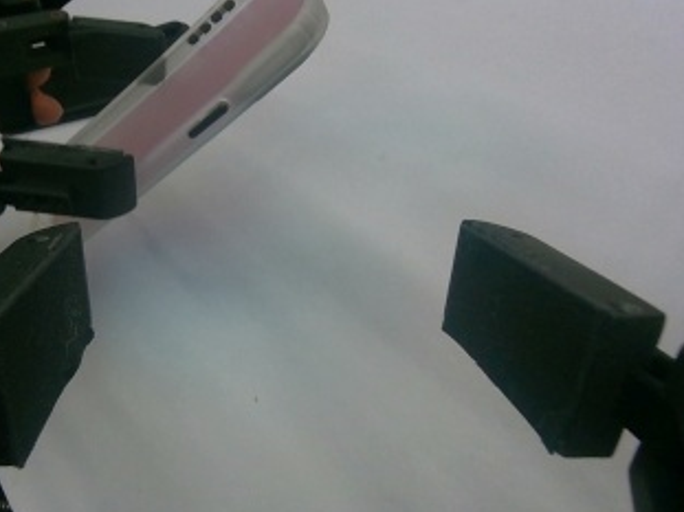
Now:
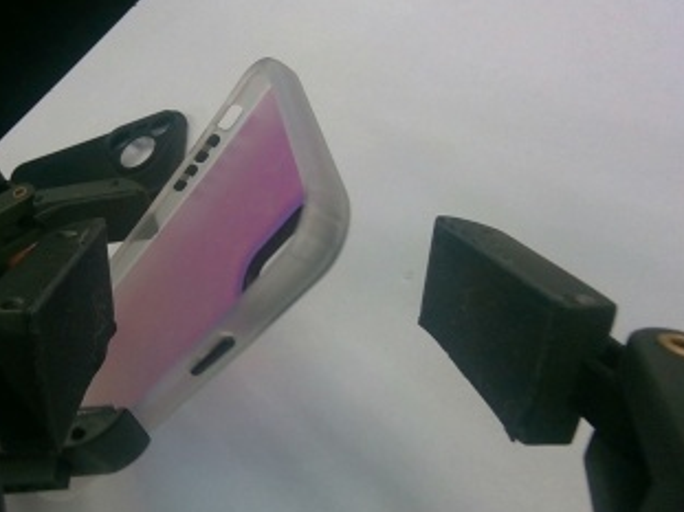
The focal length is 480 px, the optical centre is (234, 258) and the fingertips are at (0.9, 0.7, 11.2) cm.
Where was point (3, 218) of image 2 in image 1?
[39, 30]
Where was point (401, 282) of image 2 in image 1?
[374, 161]
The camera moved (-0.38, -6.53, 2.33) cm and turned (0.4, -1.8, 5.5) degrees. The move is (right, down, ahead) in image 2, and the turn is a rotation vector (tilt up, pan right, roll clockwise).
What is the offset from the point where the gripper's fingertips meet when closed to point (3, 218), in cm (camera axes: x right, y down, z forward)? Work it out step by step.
In image 1: (39, 30)
Lens distortion: small
Without the rotation = (39, 30) rotated by (-0.4, 1.8, -5.5) degrees = (37, 56)
Parallax in y = 56 - 218 = -162 px
Pixels from centre = 56 - 258 = -202 px
Depth = (focal length * move down - pixels from centre * move ahead) / parallax = (480 * (-6.53) - (-202) * 2.33) / (-162) = (-3134.4 - (-470.66)) / (-162) = -2663.74 / (-162) = 16.4 cm
Right of the camera = (x - centre x) * depth / focal length = (3 - 234) * 16.4 / 480 = -7.9 cm
Down from the camera = (y - centre y) * depth / focal length = (218 - 258) * 16.4 / 480 = -1.4 cm
Offset = (right, down, depth) - fingertips = (-7.9, -1.4, 16.4) - (0.9, 0.7, 11.2) = (-8.8, -2.1, 5.2) cm
Is that point where the fingertips would close? no
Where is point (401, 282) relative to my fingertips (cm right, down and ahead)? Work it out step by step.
In image 1: (374, 161)
Lens distortion: small
Without the rotation = (374, 161) rotated by (-0.4, 1.8, -5.5) degrees = (380, 150)
Parallax in y = 150 - 282 = -132 px
Pixels from centre = 150 - 258 = -108 px
Depth = (focal length * move down - pixels from centre * move ahead) / parallax = (480 * (-6.53) - (-108) * 2.33) / (-132) = (-3134.4 - (-251.64)) / (-132) = -2882.76 / (-132) = 21.8 cm
Right of the camera = (x - centre x) * depth / focal length = (401 - 234) * 21.8 / 480 = 7.6 cm
Down from the camera = (y - centre y) * depth / focal length = (282 - 258) * 21.8 / 480 = 1.1 cm
Offset = (right, down, depth) - fingertips = (7.6, 1.1, 21.8) - (0.9, 0.7, 11.2) = (6.7, 0.4, 10.6) cm
Is that point where the fingertips would close? no
